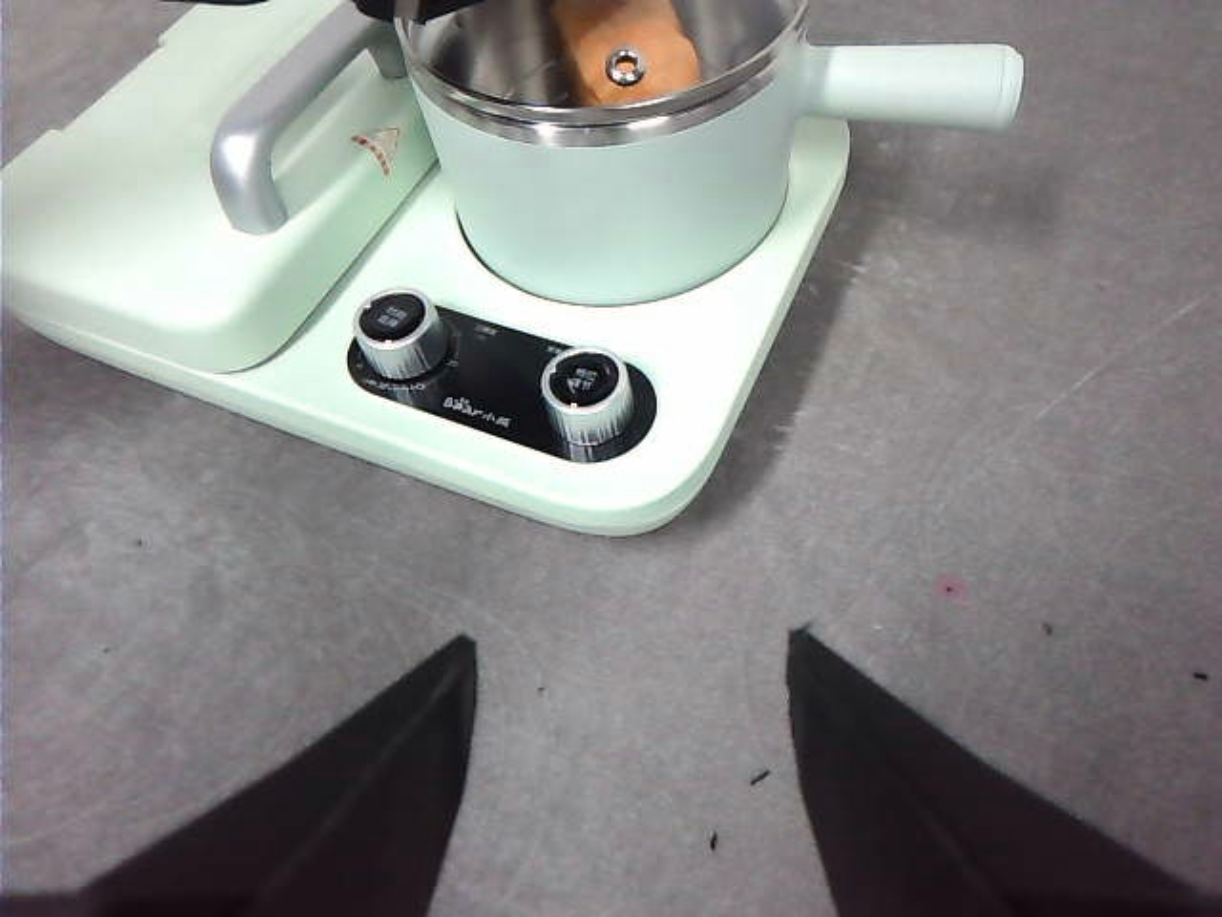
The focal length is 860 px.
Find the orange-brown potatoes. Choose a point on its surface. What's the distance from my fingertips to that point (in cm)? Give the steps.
Where the fingertips would meet: at (633, 662), depth ~ 12.3 cm
Orange-brown potatoes: at (608, 42), depth ~ 32.6 cm
Forward = object depth - fingertip depth = 32.6 - 12.3 = 20.3 cm
Right of the fingertips ~ -0.8 cm
Down from the fingertips ~ -18.5 cm
Straight-line distance = sqrt(forward**2 + right**2 + down**2) = sqrt(20.3**2 + (-0.8)**2 + (-18.5)**2) = 27.5 cm
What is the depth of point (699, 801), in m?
0.305
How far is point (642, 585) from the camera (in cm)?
35.2
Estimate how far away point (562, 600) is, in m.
0.351
